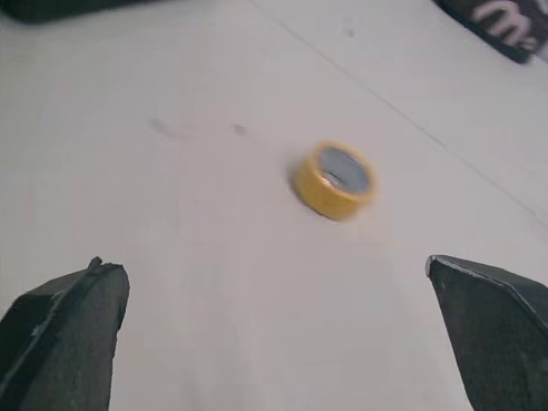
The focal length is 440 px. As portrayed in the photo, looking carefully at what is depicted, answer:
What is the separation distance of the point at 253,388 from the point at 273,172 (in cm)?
11.7

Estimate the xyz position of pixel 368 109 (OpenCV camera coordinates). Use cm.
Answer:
(6.7, -6.8, 31.9)

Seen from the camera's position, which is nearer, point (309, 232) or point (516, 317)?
point (516, 317)

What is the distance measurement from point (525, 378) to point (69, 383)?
70mm

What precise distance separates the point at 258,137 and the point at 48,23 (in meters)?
0.133

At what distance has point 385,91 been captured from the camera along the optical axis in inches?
13.70

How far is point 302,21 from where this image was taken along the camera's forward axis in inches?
14.57

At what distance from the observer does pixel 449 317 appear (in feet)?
0.307

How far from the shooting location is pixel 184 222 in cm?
18.7

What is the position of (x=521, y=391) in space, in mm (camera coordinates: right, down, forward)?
(39, 29, 68)

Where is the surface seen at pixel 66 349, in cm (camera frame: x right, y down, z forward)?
(-3.1, 2.1, 6.2)

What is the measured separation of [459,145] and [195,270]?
250 millimetres

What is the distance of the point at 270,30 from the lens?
0.337 m

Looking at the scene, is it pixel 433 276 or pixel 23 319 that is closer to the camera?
pixel 23 319

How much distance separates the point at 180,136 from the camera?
22.3cm

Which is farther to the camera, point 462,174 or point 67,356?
point 462,174

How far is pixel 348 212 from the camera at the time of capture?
22.7 cm

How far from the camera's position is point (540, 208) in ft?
1.074

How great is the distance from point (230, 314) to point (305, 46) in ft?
0.811

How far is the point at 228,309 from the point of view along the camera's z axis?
0.546 ft

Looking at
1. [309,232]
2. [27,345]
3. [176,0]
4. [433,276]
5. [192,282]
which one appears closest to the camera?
[27,345]

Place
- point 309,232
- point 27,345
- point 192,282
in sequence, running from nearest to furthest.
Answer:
point 27,345
point 192,282
point 309,232
